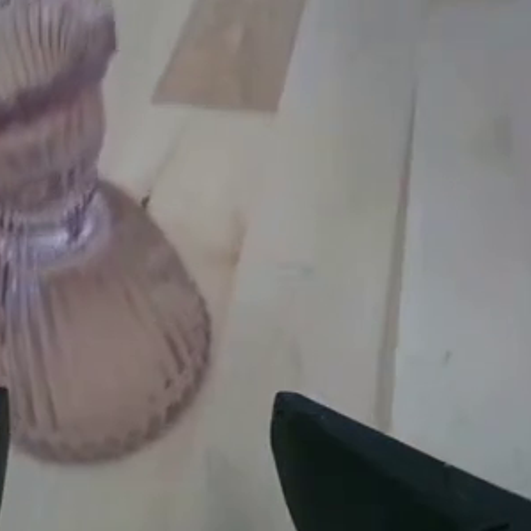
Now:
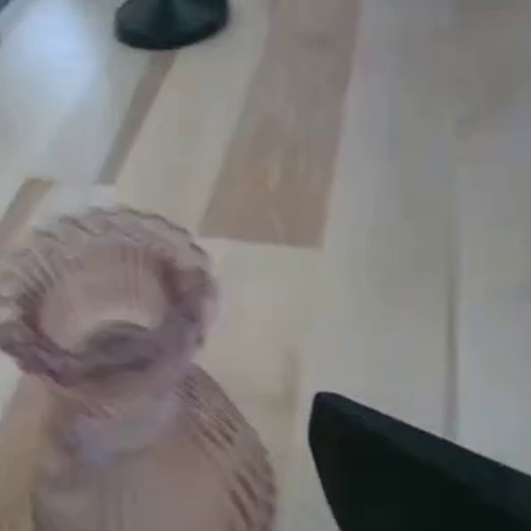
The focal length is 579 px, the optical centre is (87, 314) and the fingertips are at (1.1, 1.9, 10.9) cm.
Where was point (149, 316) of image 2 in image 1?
[48, 76]
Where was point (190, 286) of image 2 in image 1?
[96, 43]
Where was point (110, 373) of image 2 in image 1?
out of view
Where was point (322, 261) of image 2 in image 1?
[277, 129]
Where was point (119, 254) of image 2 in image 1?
[20, 19]
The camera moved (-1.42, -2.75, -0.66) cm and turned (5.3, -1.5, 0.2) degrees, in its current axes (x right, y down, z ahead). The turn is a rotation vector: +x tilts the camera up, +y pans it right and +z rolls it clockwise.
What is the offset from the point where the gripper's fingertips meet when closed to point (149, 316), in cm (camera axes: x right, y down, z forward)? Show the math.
In image 1: (48, 76)
Lens distortion: small
Without the rotation = (48, 76) rotated by (-5.3, 1.5, -0.2) degrees = (64, 137)
Parallax in y = 137 - 316 = -179 px
Pixels from centre = 137 - 314 = -177 px
Depth = (focal length × move down - pixels from centre × move ahead) / parallax = (579 × (-2.75) - (-177) × (-0.66)) / (-179) = (-1592.25 - 116.82) / (-179) = -1709.07 / (-179) = 9.5 cm
Right of the camera = (x - centre x) × depth / focal length = (149 - 87) × 9.5 / 579 = 1.0 cm
Down from the camera = (y - centre y) × depth / focal length = (316 - 314) × 9.5 / 579 = 0.0 cm
Offset = (right, down, depth) - fingertips = (1.0, 0.0, 9.5) - (1.1, 1.9, 10.9) = (-0.1, -1.9, -1.4) cm
Would the fingertips close on that exact spot? no
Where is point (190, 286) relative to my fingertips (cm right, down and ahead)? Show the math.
In image 1: (96, 43)
Lens distortion: small
Without the rotation = (96, 43) rotated by (-5.3, 1.5, -0.2) degrees = (110, 106)
Parallax in y = 106 - 286 = -180 px
Pixels from centre = 106 - 314 = -208 px
Depth = (focal length × move down - pixels from centre × move ahead) / parallax = (579 × (-2.75) - (-208) × (-0.66)) / (-180) = (-1592.25 - 137.28) / (-180) = -1729.53 / (-180) = 9.6 cm
Right of the camera = (x - centre x) × depth / focal length = (190 - 87) × 9.6 / 579 = 1.7 cm
Down from the camera = (y - centre y) × depth / focal length = (286 - 314) × 9.6 / 579 = -0.5 cm
Offset = (right, down, depth) - fingertips = (1.7, -0.5, 9.6) - (1.1, 1.9, 10.9) = (0.6, -2.4, -1.3) cm
Would the fingertips close on that exact spot? no
